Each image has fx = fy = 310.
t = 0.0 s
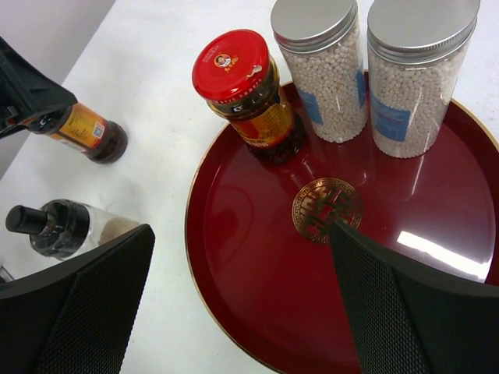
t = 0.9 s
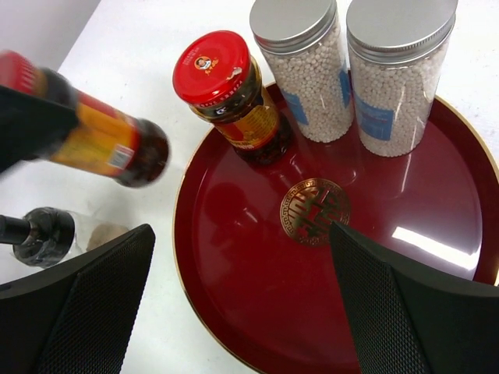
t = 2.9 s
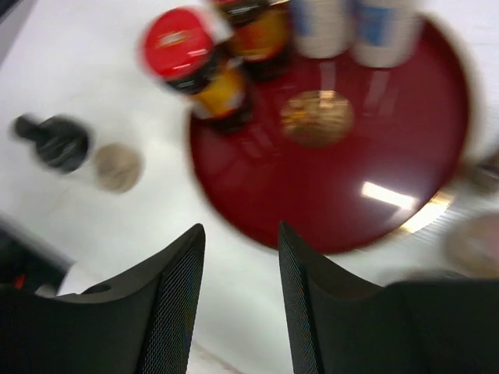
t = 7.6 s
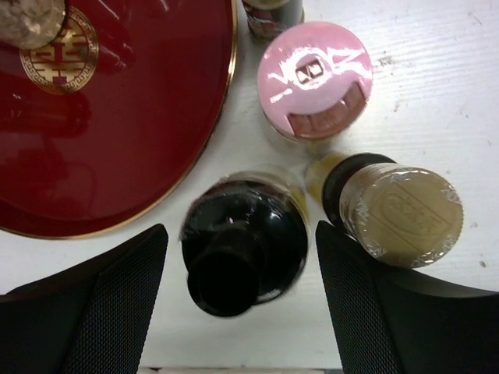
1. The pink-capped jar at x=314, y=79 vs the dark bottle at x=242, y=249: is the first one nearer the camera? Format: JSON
{"result": false}
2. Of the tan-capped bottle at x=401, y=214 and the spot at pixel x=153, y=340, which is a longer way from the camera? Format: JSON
{"result": "spot at pixel x=153, y=340"}
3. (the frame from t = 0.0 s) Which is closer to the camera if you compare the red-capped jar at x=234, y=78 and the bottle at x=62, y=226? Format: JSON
{"result": "red-capped jar"}
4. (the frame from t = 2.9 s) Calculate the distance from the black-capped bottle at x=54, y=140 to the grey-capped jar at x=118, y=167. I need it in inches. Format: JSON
{"result_in": 3}
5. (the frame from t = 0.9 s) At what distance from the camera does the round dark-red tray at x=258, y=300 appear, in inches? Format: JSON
{"result_in": 12}
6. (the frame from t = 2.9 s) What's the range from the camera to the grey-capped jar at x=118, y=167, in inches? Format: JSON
{"result_in": 15}
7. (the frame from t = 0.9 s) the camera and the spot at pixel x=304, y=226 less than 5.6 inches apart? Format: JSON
{"result": false}
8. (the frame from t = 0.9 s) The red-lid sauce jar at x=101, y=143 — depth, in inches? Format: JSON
{"result_in": 9}
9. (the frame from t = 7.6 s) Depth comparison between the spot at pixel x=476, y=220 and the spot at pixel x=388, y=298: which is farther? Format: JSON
{"result": "spot at pixel x=476, y=220"}
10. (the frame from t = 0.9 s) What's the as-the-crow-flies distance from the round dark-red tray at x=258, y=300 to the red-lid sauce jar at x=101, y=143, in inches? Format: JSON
{"result_in": 8}
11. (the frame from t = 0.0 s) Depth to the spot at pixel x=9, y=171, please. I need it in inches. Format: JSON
{"result_in": 22}
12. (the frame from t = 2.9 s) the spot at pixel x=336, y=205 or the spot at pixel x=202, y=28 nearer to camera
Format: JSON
{"result": "spot at pixel x=202, y=28"}
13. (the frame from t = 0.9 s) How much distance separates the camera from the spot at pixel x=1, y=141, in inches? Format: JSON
{"result_in": 6}
